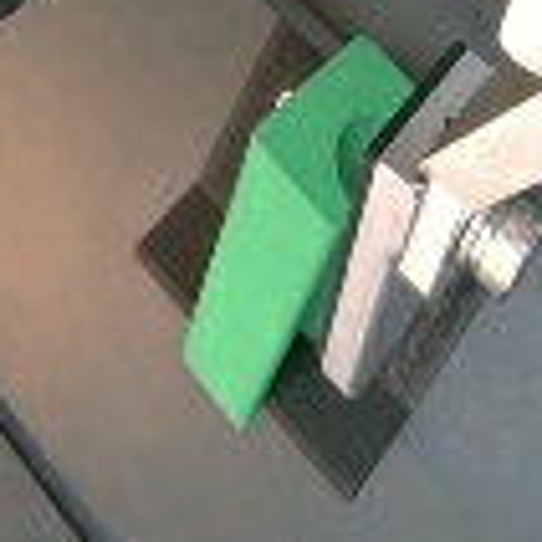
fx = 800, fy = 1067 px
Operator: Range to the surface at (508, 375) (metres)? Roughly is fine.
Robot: 0.33 m
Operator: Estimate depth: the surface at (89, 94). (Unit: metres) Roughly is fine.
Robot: 0.39 m
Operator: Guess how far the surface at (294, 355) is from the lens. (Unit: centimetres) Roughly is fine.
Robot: 34 cm
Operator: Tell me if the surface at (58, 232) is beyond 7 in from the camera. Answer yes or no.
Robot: yes
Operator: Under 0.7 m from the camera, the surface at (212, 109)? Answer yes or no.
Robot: yes
